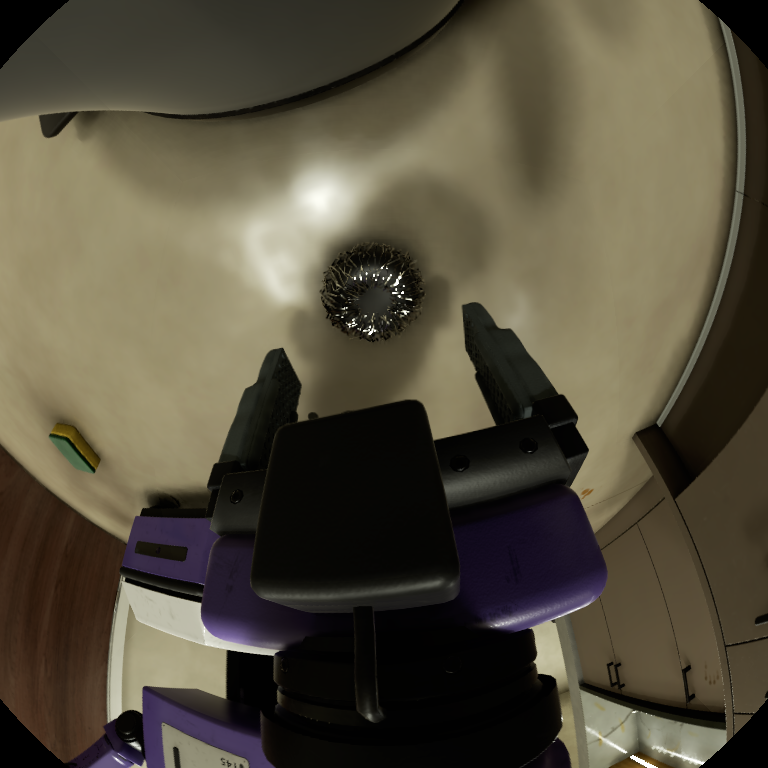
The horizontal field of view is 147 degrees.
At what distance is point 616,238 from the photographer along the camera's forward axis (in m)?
0.187

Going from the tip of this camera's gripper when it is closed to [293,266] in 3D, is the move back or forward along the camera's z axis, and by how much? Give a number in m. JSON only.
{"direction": "forward", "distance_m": 0.041}

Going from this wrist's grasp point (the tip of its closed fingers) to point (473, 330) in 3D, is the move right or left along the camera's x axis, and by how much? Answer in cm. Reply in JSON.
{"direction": "right", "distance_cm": 4.5}

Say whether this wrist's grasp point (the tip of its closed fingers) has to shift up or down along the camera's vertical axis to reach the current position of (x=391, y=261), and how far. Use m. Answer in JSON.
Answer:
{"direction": "up", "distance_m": 0.057}

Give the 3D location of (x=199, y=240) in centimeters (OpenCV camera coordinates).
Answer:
(-13.5, -10.5, 17.3)

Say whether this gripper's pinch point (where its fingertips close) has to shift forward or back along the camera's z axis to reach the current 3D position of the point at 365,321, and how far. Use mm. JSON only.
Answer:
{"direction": "forward", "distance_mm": 41}

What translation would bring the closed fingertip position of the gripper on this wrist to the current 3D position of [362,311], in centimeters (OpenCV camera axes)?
(-1.0, -2.8, 3.8)

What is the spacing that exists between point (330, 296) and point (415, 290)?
0.056 m

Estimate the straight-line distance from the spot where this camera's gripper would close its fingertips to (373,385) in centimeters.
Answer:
12.7

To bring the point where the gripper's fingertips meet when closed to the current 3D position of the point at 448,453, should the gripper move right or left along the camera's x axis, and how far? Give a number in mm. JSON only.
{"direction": "right", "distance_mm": 20}

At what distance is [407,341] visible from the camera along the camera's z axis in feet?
0.825

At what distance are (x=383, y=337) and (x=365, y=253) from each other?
0.197 feet

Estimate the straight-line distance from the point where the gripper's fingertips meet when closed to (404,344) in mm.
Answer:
100

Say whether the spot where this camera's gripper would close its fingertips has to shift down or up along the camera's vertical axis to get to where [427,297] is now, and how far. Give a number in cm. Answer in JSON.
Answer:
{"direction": "up", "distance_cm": 4.7}

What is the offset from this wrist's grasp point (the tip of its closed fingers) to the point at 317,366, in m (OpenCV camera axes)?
(-0.055, 0.004, 0.105)

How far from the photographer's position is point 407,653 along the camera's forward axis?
35 millimetres

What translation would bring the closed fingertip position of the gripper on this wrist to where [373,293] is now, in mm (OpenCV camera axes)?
(-2, -38, 30)

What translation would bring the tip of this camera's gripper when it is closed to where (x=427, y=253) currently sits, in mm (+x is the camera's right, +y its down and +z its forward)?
(36, -74, 43)

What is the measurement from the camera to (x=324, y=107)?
0.125m

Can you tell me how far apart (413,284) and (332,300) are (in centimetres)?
5.5
